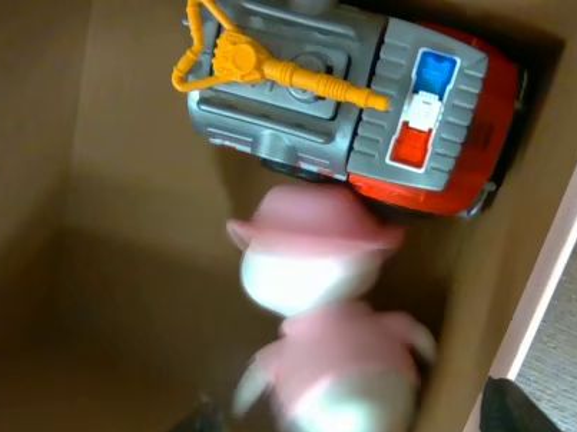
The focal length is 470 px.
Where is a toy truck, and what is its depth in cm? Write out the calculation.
Pixel: (413, 150)
Endpoints: (192, 60), (506, 138)
Span in pixels = sqrt((506 - 192)**2 + (138 - 60)**2) = 324 px
Actual span ~ 10.2 cm
Distance = focal length * actual span / span in pixels = 470 * 10.2 / 324 = 14.8 cm
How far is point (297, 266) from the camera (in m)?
0.162
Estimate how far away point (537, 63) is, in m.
0.149
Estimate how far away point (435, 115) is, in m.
0.136
